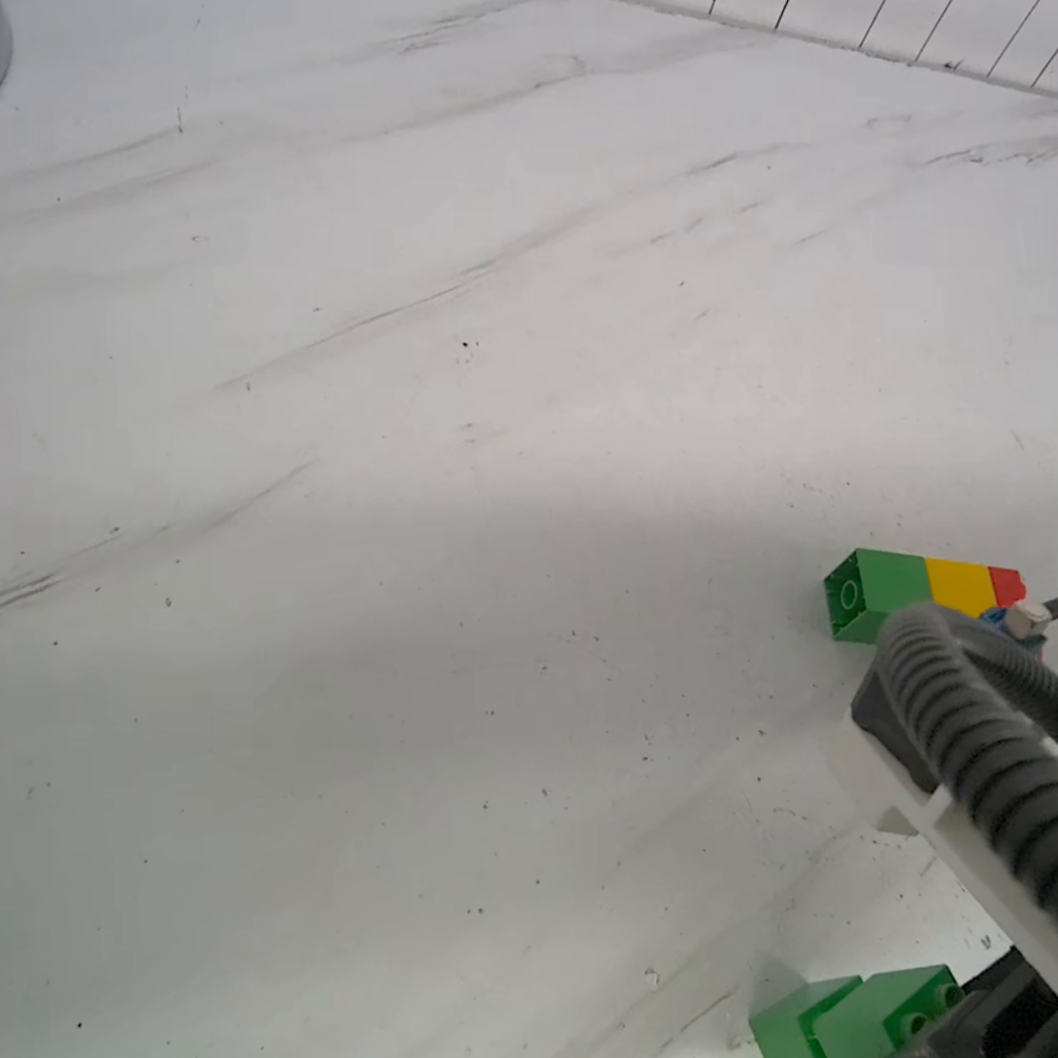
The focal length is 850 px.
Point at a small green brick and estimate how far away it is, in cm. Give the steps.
Position in the image: (880, 579)
Endpoints: (830, 621), (916, 556)
Size in pixels = sqrt((916 - 830)^2 + (621 - 556)^2) = 108 px
Actual size: about 4.9 cm
Depth = focal length * actual size / size in pixels = 850 * 4.9 / 108 = 38.6 cm
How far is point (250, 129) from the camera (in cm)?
40.8
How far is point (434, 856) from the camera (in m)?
0.311
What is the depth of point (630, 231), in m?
0.469
